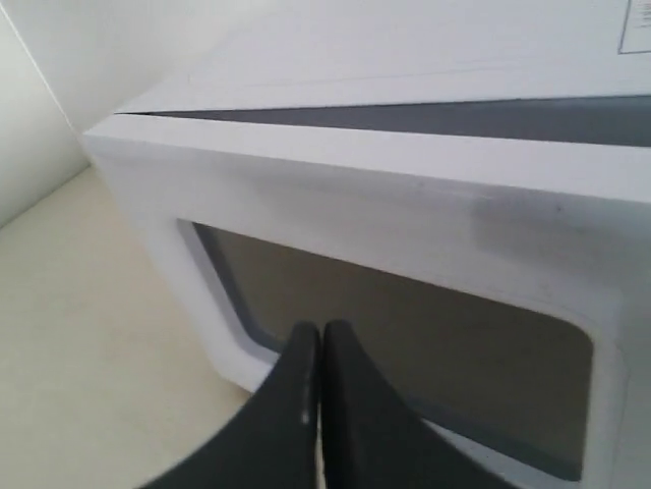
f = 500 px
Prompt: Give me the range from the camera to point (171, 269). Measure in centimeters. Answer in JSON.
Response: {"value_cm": 33.9}

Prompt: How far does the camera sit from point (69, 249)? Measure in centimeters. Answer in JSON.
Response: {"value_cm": 72.8}

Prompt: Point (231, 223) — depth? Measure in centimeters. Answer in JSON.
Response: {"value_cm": 26.9}

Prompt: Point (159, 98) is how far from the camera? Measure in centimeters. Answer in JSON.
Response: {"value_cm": 31.3}

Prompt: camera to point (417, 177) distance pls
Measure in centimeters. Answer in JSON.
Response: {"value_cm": 18.1}

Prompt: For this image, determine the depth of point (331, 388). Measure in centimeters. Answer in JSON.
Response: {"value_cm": 9.2}

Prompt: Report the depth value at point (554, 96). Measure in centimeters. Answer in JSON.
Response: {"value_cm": 19.1}

